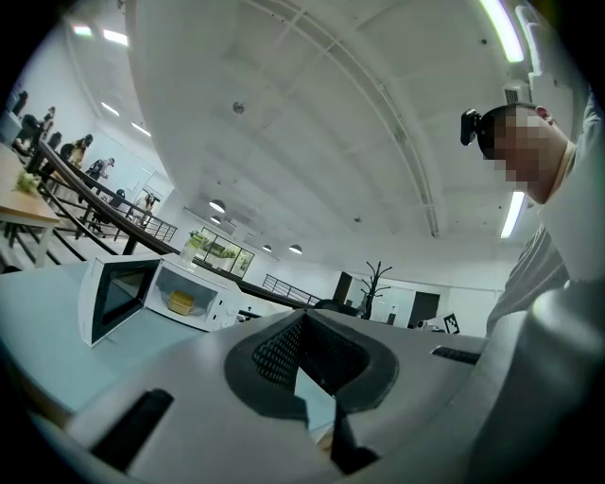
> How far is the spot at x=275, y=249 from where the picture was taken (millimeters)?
Around 7663 millimeters.
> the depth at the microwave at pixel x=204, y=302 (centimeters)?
Looks like 66.4 centimeters.
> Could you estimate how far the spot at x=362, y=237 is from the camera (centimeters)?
Roughly 482.7 centimeters.
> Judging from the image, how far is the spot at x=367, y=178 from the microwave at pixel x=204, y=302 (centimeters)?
About 332.9 centimeters apart.
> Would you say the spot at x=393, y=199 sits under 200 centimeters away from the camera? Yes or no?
no
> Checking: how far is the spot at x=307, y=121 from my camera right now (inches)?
The depth is 84.4 inches.
